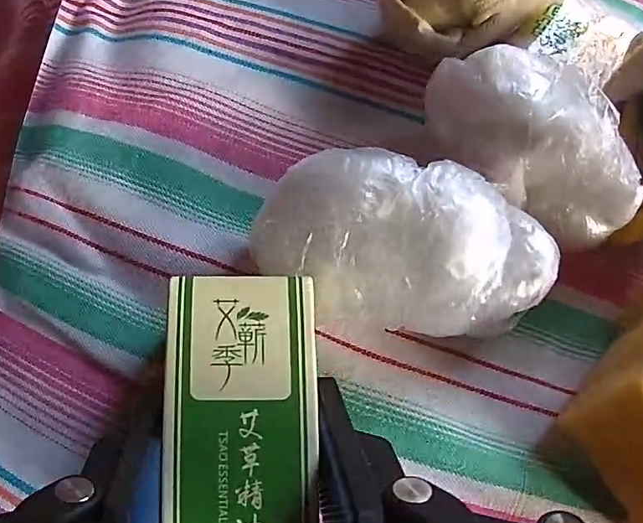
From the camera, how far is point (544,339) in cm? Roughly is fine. Somewhere near 14 centimeters.
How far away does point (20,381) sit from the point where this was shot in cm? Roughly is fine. Roughly 12 centimeters.
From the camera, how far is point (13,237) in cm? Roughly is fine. It's about 14 centimeters away.
